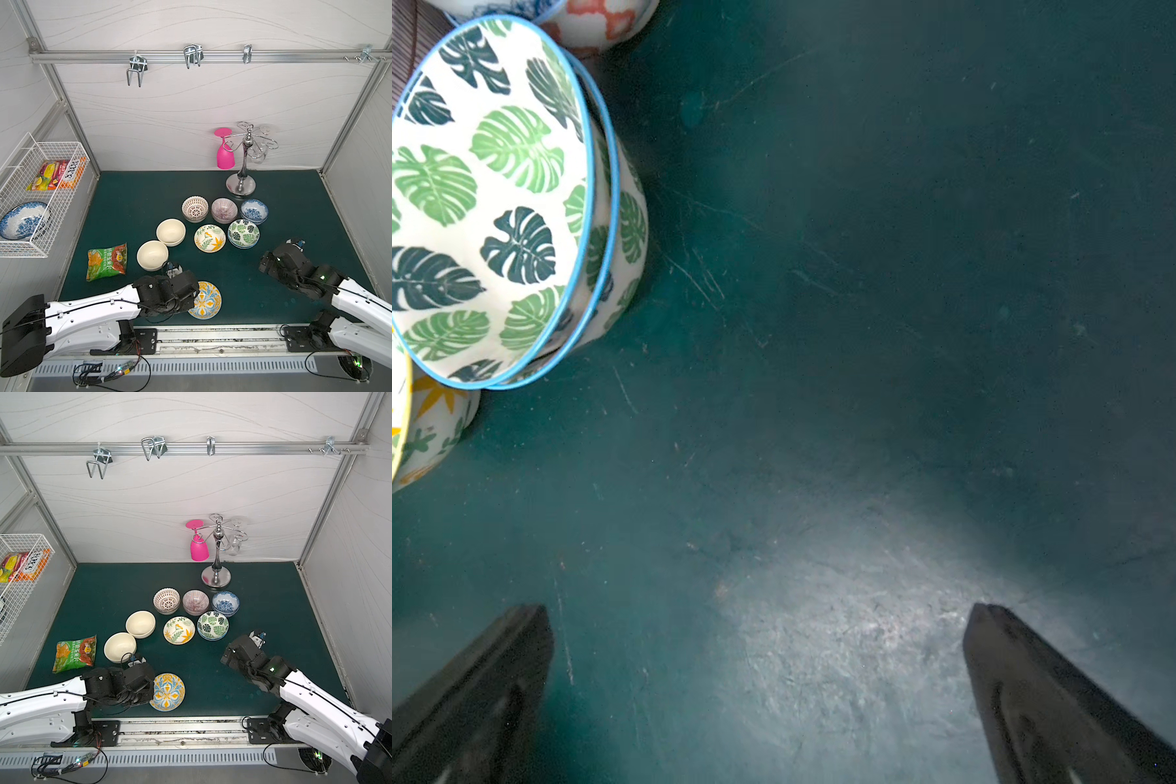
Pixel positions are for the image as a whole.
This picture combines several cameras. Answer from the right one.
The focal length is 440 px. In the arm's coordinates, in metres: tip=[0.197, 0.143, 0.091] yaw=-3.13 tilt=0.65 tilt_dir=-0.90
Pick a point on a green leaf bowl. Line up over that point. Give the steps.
Green leaf bowl: at (488, 197)
Spot straight below the gripper: (832, 531)
Offset right in the picture: about -0.157 m
Offset up in the picture: about 0.139 m
Picture right, in the arm's axes = (cos(yaw), sin(yaw)) = (cos(-3.13), sin(-3.13)) = (-1.000, -0.012)
Picture up, in the arm's axes = (-sin(yaw), cos(yaw)) = (0.012, -1.000)
Move = offset right * picture right + offset up * picture up = -0.157 * (-1.000, -0.012) + 0.139 * (0.012, -1.000) = (0.159, -0.137) m
Target = tip + move = (0.197, 0.143) + (0.159, -0.137) = (0.356, 0.006) m
Length of the move = sqrt(0.159^2 + (-0.137)^2) = 0.210 m
Already lined up (within 0.02 m)? 0.210 >= 0.02, so no
